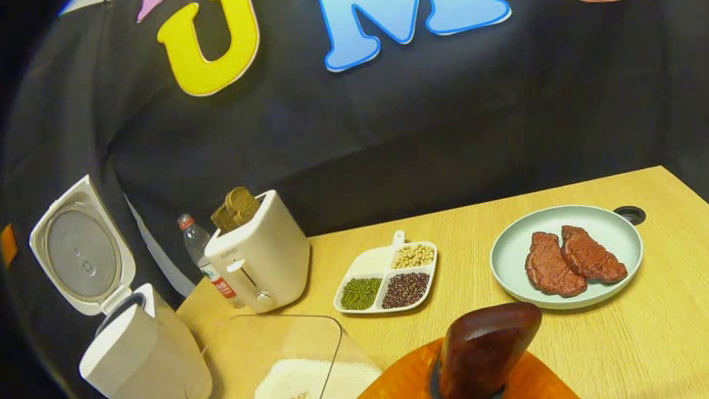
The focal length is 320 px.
Checking: how far is the rice tray at (275, 373) from my camera right now?
Options: 242 mm | 626 mm | 389 mm
389 mm
Work out how far the rice tray at (275, 373) is from the spoon at (486, 353).
Options: 707 mm | 424 mm
424 mm
checking depth order, the spoon at (486, 353) or pixel (384, 99) nearer the camera?
Options: the spoon at (486, 353) | pixel (384, 99)
the spoon at (486, 353)
At what distance from the camera does pixel (225, 369) appear?
Options: 809 mm | 436 mm | 1500 mm
436 mm
From where this photo was taken, how far away is pixel (508, 324)?
Options: 42 mm | 71 mm | 119 mm
71 mm
Is pixel (296, 74) less than 200 mm from the camera?
Options: Yes | No
No
What's the depth of pixel (195, 268) in this frame?
Options: 1609 mm | 918 mm
918 mm
